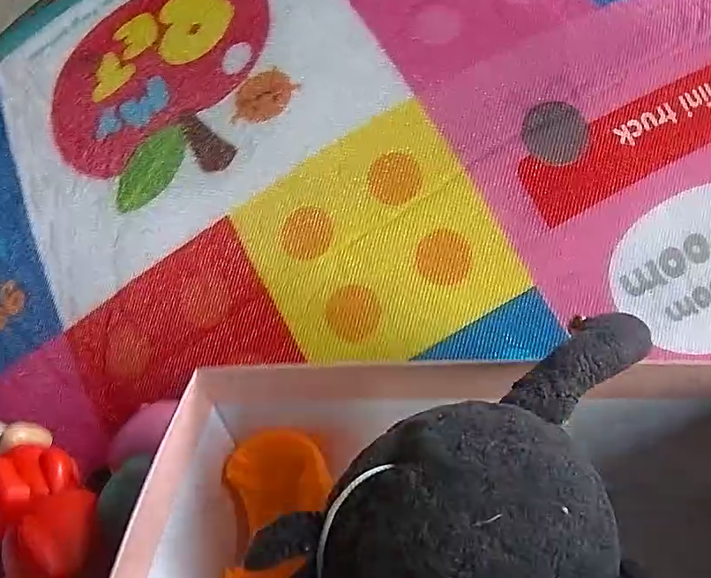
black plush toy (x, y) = [470, 560]
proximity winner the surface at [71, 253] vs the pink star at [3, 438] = can't see any pink star
